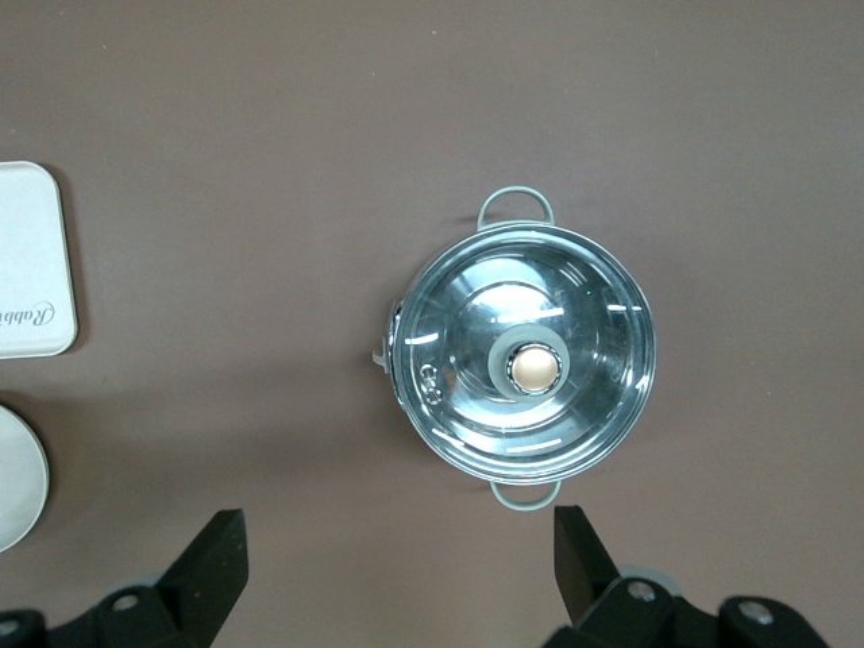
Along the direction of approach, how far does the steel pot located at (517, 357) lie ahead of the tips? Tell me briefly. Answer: 264 millimeters from the fingertips.
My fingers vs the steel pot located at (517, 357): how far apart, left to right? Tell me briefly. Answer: Approximately 80 millimeters right.
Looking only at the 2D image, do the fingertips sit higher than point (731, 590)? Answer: Yes.
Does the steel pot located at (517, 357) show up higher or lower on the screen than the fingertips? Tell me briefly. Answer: In the picture, the steel pot located at (517, 357) appears higher than the fingertips.
